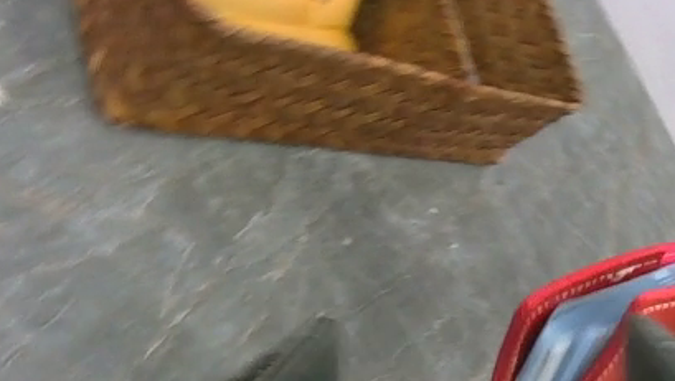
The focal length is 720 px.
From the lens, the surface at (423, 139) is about 39 cm away.
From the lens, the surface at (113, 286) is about 29 cm away.
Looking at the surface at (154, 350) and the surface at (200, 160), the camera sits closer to the surface at (154, 350).
